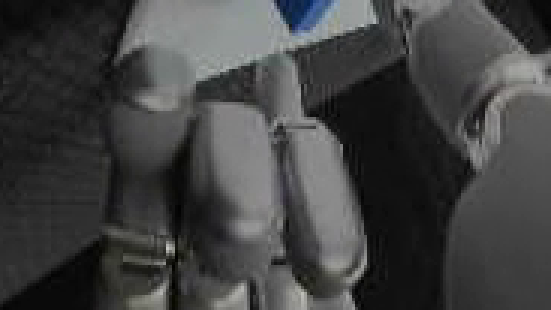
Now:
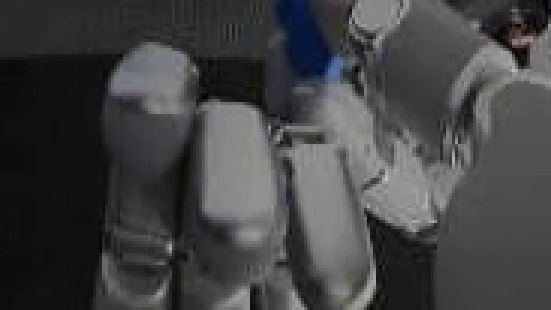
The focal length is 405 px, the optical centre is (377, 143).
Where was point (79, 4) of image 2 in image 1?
[362, 57]
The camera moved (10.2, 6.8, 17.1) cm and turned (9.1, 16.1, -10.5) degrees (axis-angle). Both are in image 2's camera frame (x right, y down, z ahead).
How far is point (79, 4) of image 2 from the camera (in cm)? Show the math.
In image 1: (362, 57)
Lens distortion: too large to triangulate
Estimated depth ≈ 26.3 cm
